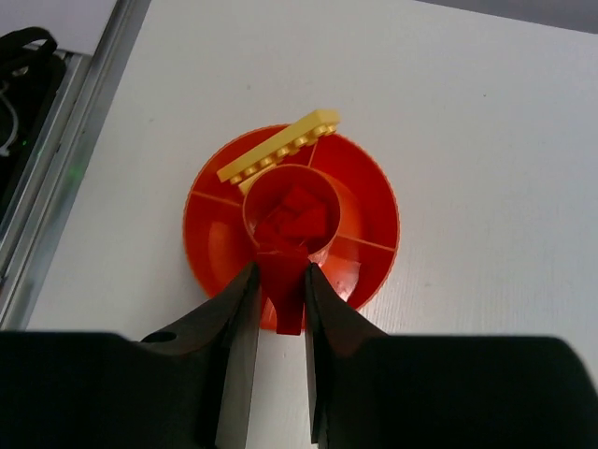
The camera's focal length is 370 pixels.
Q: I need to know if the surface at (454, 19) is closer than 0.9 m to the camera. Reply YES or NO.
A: YES.
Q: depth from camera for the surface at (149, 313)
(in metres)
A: 0.326 m.
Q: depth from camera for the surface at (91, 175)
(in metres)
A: 0.358 m.
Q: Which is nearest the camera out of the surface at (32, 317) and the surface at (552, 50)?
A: The surface at (32, 317).
